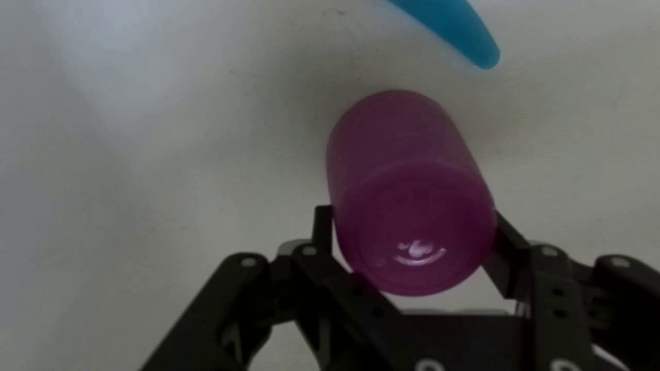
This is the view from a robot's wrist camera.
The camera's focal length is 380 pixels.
the cup at (402, 129) real width (mm): 58
depth reading for the cup at (402, 129) (mm): 157
